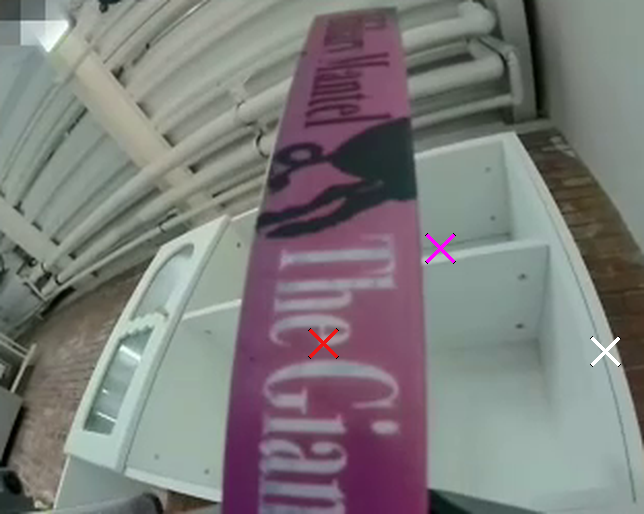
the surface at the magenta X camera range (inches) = 31
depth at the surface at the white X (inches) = 9
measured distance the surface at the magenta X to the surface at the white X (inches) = 22
